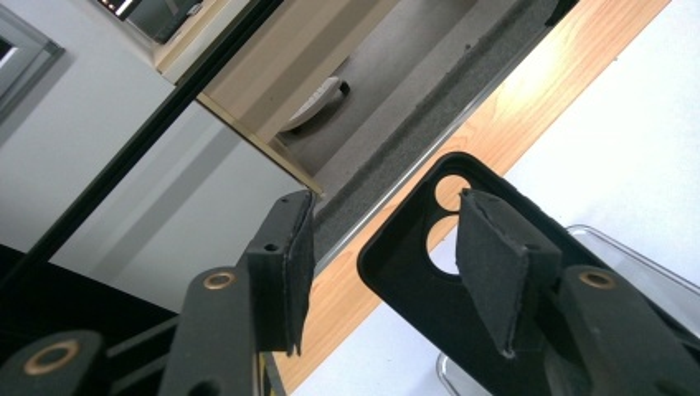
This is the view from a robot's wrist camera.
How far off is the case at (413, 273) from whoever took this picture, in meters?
Around 0.173 m.
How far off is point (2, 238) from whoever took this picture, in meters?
Around 1.025 m.
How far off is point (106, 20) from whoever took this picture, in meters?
Around 1.051 m.
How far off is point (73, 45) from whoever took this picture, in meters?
Around 0.905 m.
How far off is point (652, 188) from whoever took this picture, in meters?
Around 0.226 m.
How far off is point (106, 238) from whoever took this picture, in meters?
Around 1.164 m.
